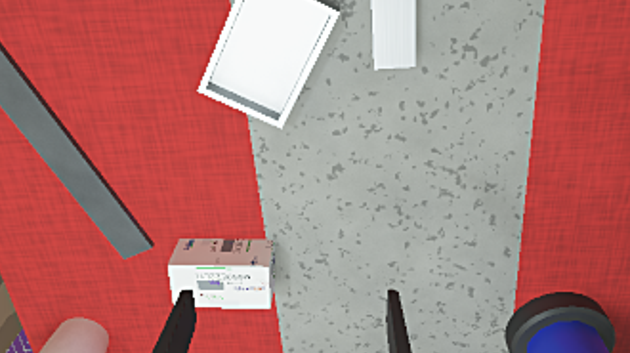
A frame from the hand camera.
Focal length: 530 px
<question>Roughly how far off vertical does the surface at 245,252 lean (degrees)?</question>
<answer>around 0 degrees</answer>
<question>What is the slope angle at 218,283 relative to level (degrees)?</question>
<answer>around 0 degrees</answer>
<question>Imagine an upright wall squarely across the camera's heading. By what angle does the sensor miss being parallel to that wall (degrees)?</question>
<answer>around 59 degrees</answer>
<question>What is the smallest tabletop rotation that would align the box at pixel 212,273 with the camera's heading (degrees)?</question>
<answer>around 85 degrees</answer>
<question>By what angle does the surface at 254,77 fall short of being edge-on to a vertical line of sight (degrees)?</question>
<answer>around 90 degrees</answer>
